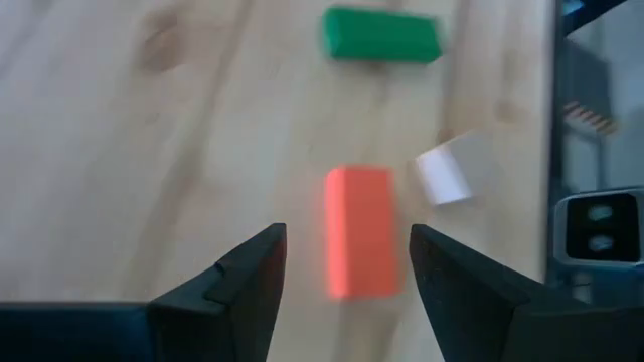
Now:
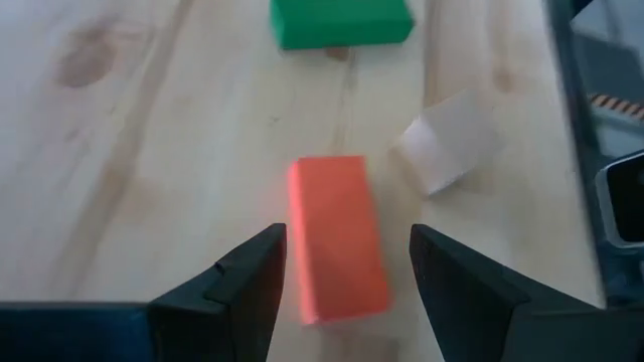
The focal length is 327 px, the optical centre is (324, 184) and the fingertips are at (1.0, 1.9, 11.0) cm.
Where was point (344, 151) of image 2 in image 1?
[373, 160]
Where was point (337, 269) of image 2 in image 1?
[365, 259]
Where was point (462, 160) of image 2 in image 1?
[467, 187]
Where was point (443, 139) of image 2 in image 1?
[456, 166]
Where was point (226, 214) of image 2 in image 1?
[277, 209]
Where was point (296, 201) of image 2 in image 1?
[336, 204]
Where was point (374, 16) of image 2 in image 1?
[412, 40]
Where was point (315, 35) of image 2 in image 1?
[360, 50]
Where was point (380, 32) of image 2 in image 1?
[413, 55]
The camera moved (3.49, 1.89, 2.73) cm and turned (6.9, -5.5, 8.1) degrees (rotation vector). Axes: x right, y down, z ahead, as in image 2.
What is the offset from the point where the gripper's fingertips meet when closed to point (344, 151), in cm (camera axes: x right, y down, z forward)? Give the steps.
Same point in image 1: (373, 160)
Lens distortion: small
Without the rotation = (373, 160) rotated by (-6.9, 5.5, -8.1) degrees = (404, 190)
Disparity in x = 404 - 344 = 60 px
Pixels from centre = 404 - 324 = 80 px
Depth = (focal length * move right - pixels from centre * move ahead) / disparity = (327 * 3.49 - 80 * 2.73) / 60 = (1141.23 - 218.4) / 60 = 922.83 / 60 = 15.4 cm
Right of the camera = (x - centre x) * depth / focal length = (344 - 324) * 15.4 / 327 = 0.9 cm
Down from the camera = (y - centre y) * depth / focal length = (151 - 184) * 15.4 / 327 = -1.6 cm
Offset = (right, down, depth) - fingertips = (0.9, -1.6, 15.4) - (1.0, 1.9, 11.0) = (-0.1, -3.5, 4.4) cm
Between the fingers? no
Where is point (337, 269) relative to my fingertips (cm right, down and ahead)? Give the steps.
Same point in image 1: (365, 259)
Lens distortion: small
Without the rotation = (365, 259) rotated by (-6.9, 5.5, -8.1) degrees = (413, 294)
Disparity in x = 413 - 337 = 76 px
Pixels from centre = 413 - 324 = 89 px
Depth = (focal length * move right - pixels from centre * move ahead) / disparity = (327 * 3.49 - 89 * 2.73) / 76 = (1141.23 - 242.97) / 76 = 898.26 / 76 = 11.8 cm
Right of the camera = (x - centre x) * depth / focal length = (337 - 324) * 11.8 / 327 = 0.5 cm
Down from the camera = (y - centre y) * depth / focal length = (269 - 184) * 11.8 / 327 = 3.1 cm
Offset = (right, down, depth) - fingertips = (0.5, 3.1, 11.8) - (1.0, 1.9, 11.0) = (-0.5, 1.2, 0.8) cm
Between the fingers? maybe
